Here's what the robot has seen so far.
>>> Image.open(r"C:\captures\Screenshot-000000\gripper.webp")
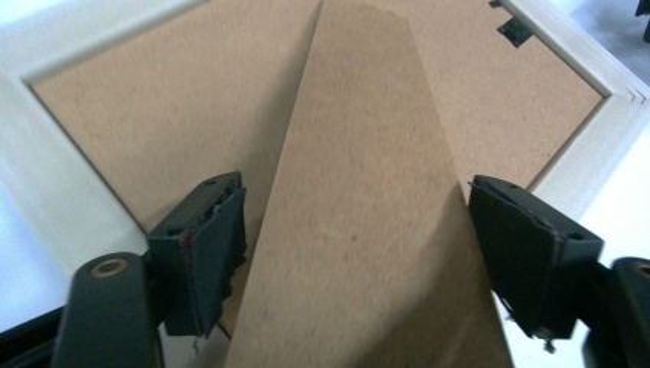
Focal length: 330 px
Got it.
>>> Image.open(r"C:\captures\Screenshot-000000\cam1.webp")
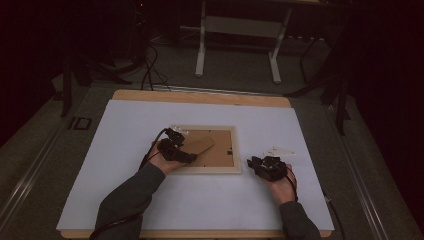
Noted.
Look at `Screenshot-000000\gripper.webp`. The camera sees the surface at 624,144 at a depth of 0.173 m.
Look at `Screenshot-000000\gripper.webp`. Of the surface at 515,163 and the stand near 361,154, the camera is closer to the stand near 361,154.
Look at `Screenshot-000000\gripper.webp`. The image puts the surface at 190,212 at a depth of 0.074 m.
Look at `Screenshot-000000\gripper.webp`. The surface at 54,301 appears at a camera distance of 0.113 m.
